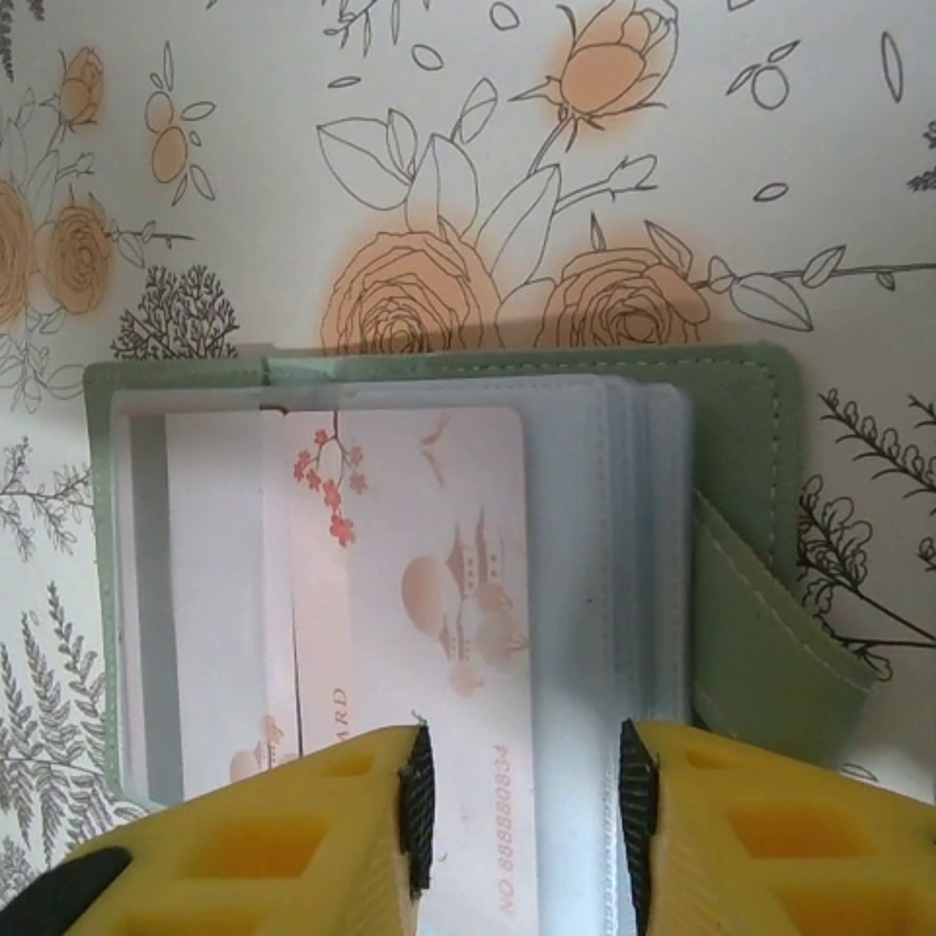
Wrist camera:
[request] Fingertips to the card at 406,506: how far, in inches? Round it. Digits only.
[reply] 2
